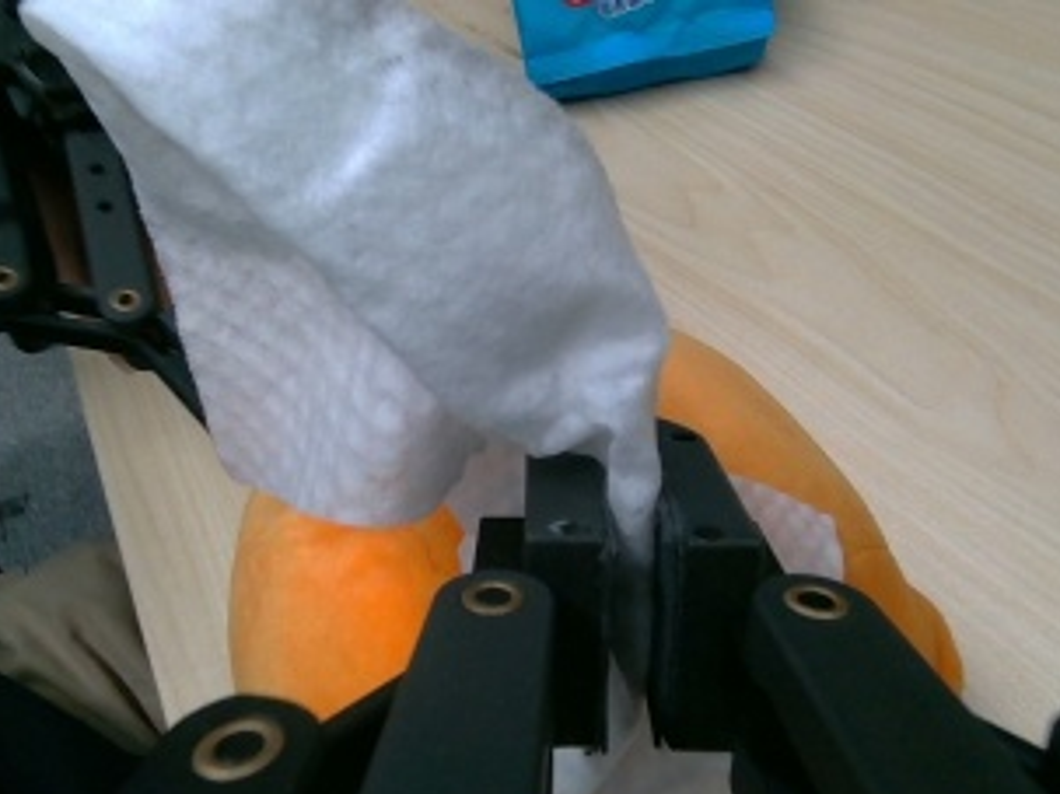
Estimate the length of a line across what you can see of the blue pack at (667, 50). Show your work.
Real size ≈ 10.6 cm
Edge pixels: (523, 50), (764, 50)
Size in pixels = 764 - 523 = 241 px
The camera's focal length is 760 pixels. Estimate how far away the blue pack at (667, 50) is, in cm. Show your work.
Distance = focal length · real size / size in pixels = 760 · 10.6 / 241 = 33.4 cm
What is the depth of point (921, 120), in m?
0.30
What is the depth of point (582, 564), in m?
0.08
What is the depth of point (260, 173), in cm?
7.4
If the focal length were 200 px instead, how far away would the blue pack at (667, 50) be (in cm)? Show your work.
Distance = focal length · real size / size in pixels = 200 · 10.6 / 241 = 8.8 cm
